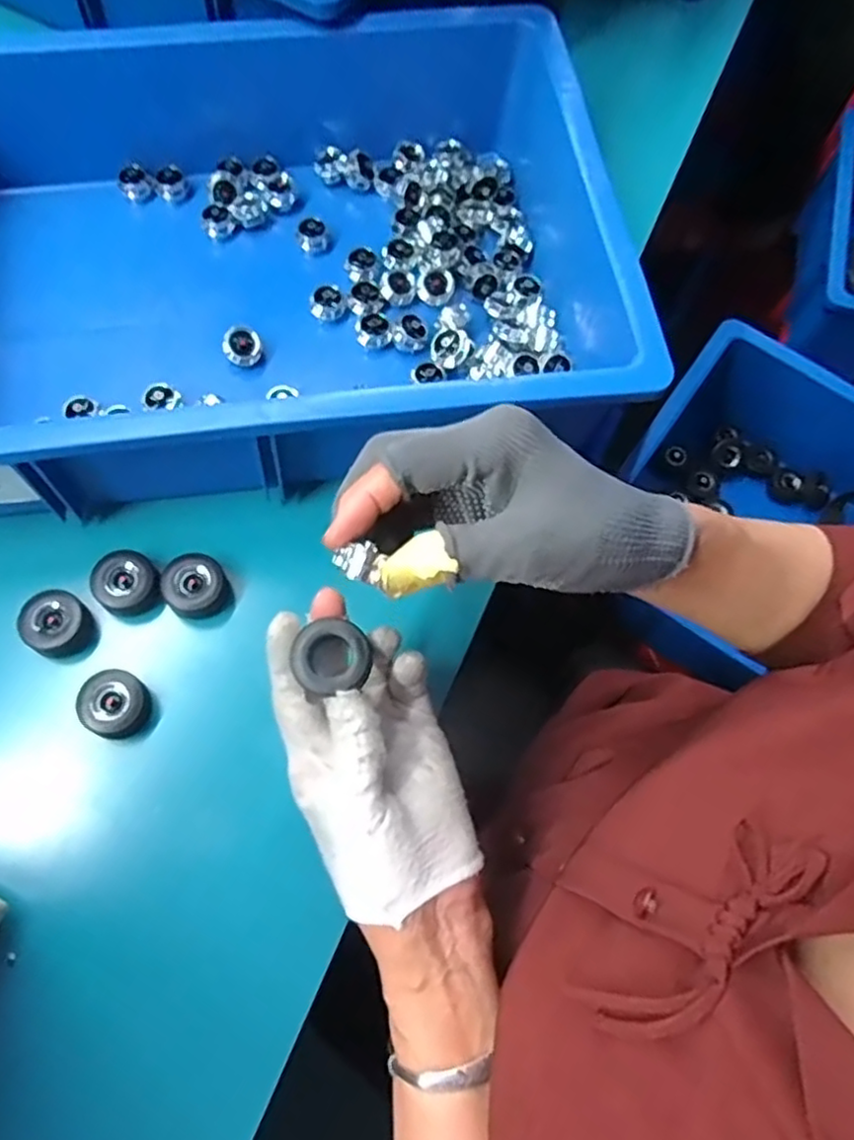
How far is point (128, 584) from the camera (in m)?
0.40
